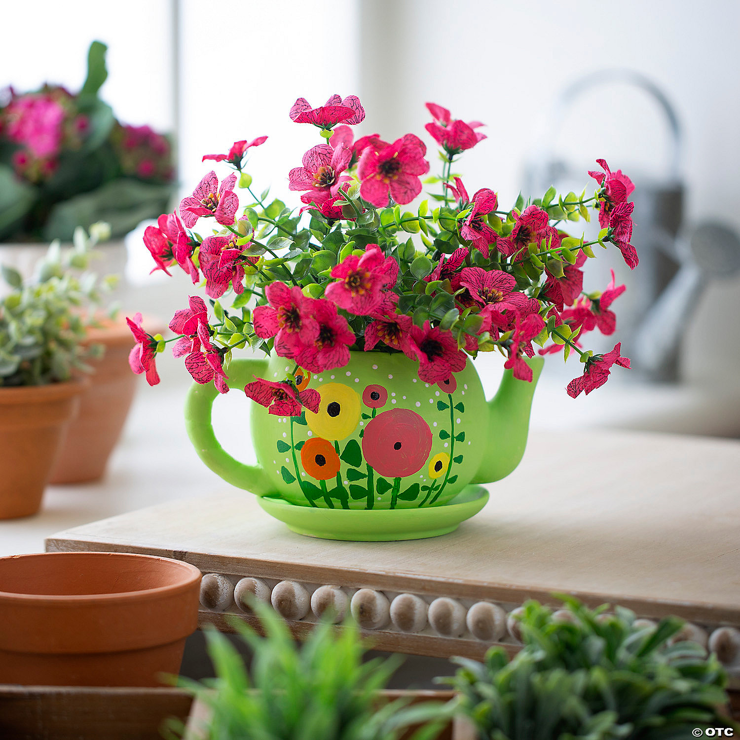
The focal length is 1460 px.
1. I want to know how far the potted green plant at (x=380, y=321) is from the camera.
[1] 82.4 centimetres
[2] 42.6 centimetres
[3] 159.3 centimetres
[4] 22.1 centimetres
[1] 82.4 centimetres
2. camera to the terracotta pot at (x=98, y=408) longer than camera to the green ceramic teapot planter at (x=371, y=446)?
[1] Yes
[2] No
[1] Yes
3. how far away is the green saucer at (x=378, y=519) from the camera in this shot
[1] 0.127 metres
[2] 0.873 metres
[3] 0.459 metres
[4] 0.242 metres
[2] 0.873 metres
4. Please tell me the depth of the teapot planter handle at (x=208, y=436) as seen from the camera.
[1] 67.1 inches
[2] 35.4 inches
[2] 35.4 inches
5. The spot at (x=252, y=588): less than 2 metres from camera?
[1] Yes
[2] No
[1] Yes
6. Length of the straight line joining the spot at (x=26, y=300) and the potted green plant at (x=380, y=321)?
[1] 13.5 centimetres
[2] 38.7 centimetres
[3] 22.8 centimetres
[2] 38.7 centimetres
